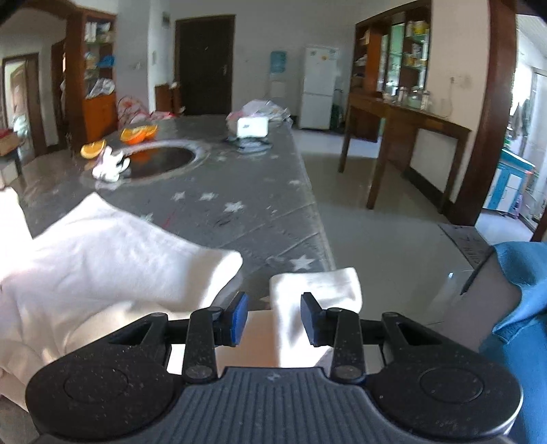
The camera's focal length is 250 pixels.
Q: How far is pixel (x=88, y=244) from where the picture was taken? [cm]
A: Roughly 24.9cm.
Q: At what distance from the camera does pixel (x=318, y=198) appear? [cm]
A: Roughly 185.5cm from the viewpoint.
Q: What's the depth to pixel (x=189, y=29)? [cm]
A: About 313.2cm.
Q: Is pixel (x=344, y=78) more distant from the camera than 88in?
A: Yes.
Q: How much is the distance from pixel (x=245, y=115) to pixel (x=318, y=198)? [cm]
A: Roughly 128.2cm.
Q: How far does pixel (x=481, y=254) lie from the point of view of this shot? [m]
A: Its depth is about 1.393m.
